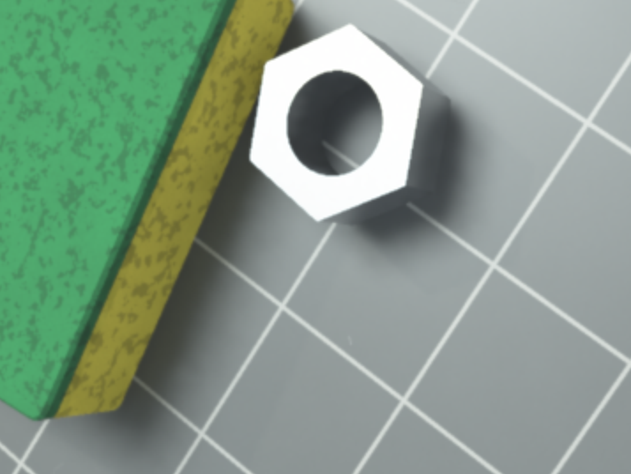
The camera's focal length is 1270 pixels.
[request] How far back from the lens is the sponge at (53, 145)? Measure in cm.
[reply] Approx. 30.3 cm
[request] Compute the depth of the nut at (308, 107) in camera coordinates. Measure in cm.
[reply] Approx. 30.1 cm
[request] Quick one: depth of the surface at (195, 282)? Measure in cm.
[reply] Approx. 32.4 cm
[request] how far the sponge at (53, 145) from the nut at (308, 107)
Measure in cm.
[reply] Approx. 6.0 cm
